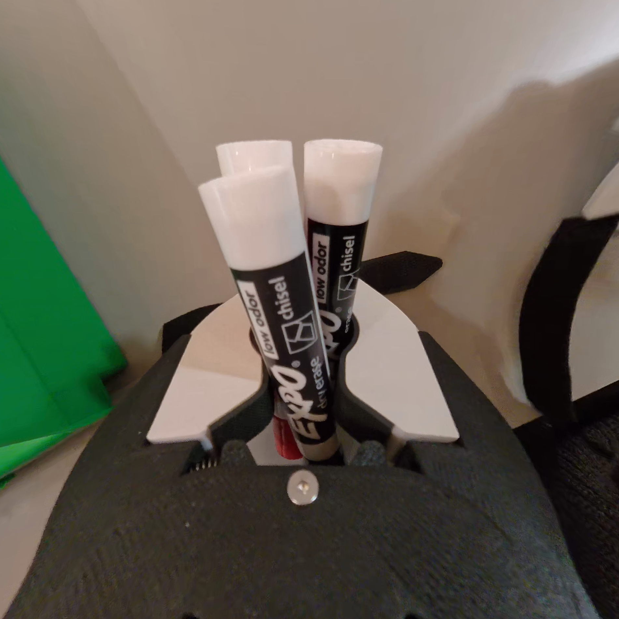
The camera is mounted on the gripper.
(1) I'd like the distance from the camera to the spot at pixel (252, 410).
Solution: 7.0 cm
(2) From the camera, how far is the spot at pixel (519, 325)?
Solution: 14.5 cm
(3) How far is the spot at pixel (66, 210) from where the picture was taken?
Solution: 14.5 cm
(4) Depth estimate for the spot at pixel (19, 62), please.
Solution: 14.3 cm
(5) Give me the range from the camera to the spot at pixel (126, 58).
Solution: 14.3 cm
